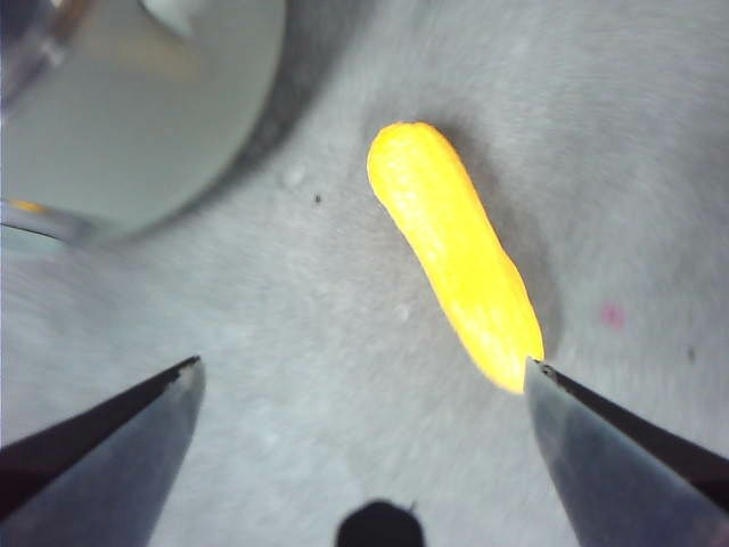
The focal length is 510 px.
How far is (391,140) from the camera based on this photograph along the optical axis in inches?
9.26

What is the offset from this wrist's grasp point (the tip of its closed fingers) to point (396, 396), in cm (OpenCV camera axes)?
(1.2, 3.8, 13.0)

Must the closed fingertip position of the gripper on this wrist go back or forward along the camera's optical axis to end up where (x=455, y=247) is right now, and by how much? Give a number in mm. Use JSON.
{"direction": "forward", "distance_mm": 94}

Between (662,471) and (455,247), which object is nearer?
(662,471)

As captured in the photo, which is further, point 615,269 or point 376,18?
point 376,18

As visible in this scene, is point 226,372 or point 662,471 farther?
point 226,372

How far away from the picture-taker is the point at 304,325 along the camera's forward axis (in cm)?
27.7

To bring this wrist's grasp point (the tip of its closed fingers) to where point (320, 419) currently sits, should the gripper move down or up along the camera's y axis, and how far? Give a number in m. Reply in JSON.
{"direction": "down", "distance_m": 0.052}

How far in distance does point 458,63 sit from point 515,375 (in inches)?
6.40

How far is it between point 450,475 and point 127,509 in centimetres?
18.9

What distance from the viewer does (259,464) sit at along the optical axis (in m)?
0.276

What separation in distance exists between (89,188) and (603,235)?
233 mm

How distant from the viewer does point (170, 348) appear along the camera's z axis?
0.293 m

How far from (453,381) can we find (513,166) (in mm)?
112

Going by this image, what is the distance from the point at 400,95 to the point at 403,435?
0.179 m

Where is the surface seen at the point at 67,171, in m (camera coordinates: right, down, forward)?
(-0.120, -0.039, 0.202)

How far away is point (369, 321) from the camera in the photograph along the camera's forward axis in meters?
0.270

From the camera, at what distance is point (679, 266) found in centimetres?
24.1

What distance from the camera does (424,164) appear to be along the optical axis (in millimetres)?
231

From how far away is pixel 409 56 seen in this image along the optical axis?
27.7cm

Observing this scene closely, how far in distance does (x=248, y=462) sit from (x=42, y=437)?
8.08 inches

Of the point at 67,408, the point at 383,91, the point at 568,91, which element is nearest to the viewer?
the point at 568,91

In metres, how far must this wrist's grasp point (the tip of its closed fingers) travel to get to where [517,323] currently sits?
0.110

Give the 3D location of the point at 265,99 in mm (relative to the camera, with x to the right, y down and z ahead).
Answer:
(-56, -89, 266)

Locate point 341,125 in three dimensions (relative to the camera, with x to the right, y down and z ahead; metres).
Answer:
(-0.018, -0.080, 0.282)

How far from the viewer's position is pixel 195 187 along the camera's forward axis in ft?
0.865

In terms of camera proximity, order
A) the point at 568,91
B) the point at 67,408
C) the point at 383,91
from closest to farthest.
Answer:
the point at 568,91 → the point at 383,91 → the point at 67,408
